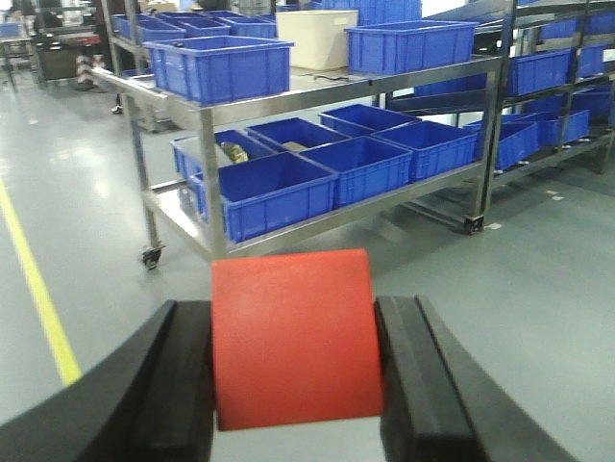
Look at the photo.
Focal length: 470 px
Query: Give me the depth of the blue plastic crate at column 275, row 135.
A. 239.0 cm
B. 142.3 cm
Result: A.
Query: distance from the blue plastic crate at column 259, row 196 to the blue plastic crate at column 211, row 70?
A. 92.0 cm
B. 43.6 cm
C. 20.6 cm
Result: B.
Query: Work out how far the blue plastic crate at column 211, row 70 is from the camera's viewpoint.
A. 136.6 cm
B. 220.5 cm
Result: A.
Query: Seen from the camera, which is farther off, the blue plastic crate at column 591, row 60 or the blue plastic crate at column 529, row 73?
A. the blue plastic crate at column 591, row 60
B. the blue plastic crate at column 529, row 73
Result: A.
